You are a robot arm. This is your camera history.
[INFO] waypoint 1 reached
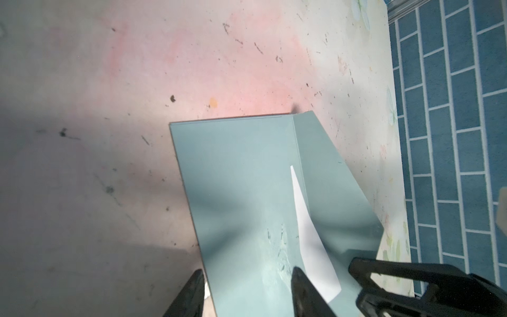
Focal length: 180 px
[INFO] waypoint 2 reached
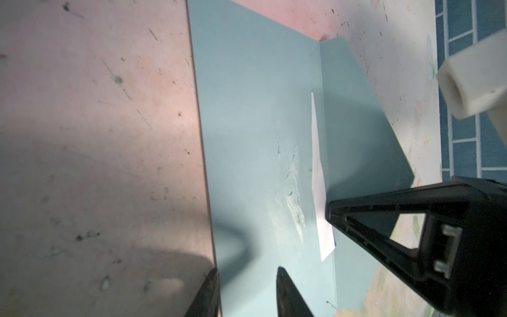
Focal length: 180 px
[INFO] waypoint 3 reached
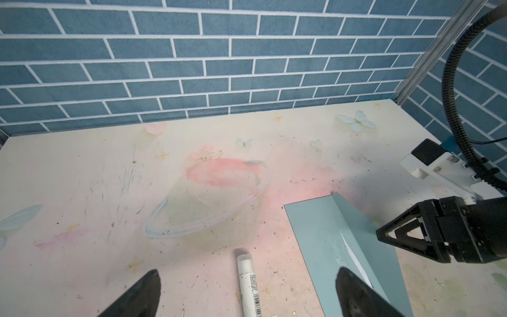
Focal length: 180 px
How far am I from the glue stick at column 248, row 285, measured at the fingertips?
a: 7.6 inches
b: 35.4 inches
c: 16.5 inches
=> a: 7.6 inches
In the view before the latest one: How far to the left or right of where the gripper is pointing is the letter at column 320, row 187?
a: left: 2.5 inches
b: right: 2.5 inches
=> b: right: 2.5 inches
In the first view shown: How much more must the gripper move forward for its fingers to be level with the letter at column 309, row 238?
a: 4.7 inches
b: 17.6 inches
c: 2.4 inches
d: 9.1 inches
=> c: 2.4 inches
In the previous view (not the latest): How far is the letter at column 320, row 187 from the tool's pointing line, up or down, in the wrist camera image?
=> up: 0.4 inches
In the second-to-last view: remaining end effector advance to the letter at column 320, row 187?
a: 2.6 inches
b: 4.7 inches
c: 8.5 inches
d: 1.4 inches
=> a: 2.6 inches
